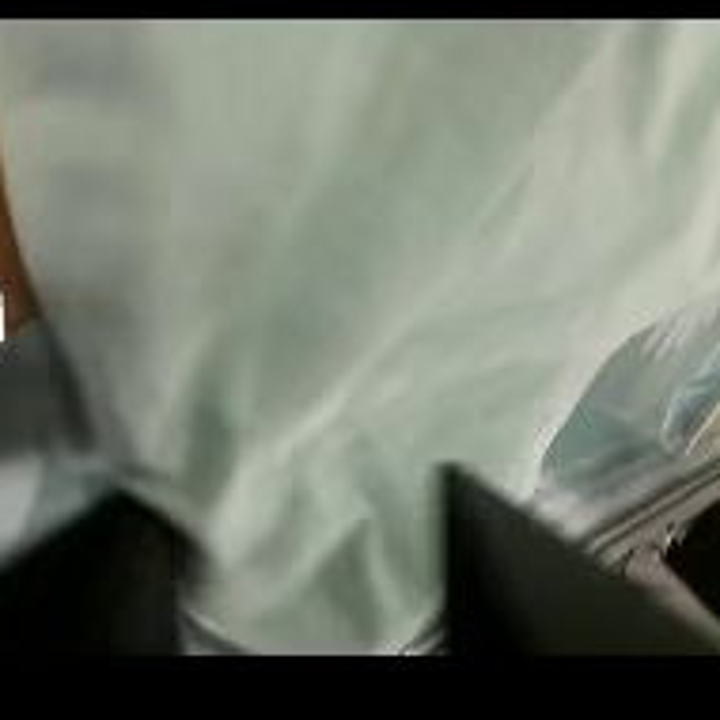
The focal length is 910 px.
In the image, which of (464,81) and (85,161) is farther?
(464,81)

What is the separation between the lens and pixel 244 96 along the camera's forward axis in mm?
148

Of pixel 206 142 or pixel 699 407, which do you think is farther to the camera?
pixel 699 407

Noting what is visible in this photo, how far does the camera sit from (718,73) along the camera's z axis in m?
0.270

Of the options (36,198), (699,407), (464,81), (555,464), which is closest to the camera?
(36,198)

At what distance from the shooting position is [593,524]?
48.2 centimetres

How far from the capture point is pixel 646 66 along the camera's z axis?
23.7 centimetres

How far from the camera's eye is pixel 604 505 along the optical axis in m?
0.473

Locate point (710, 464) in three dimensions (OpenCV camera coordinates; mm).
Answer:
(227, 68, 601)

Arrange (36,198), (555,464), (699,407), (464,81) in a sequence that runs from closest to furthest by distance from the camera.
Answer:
(36,198), (464,81), (555,464), (699,407)

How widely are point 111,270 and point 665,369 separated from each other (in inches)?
12.29

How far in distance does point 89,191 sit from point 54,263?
0.013 m

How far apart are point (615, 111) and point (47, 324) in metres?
0.161

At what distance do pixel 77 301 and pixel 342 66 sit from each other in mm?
62

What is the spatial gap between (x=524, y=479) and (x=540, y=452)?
0.040 feet

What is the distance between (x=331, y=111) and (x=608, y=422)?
0.265 metres

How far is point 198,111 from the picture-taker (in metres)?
0.143

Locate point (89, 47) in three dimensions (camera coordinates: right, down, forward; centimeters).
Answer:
(-3.7, -4.3, 12.4)

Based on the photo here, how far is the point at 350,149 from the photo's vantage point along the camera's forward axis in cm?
17.4

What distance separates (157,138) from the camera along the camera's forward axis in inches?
5.53

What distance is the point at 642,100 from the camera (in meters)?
0.246

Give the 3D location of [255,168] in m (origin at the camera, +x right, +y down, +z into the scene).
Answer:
(-0.018, -0.034, 0.159)

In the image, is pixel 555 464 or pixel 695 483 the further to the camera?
pixel 695 483
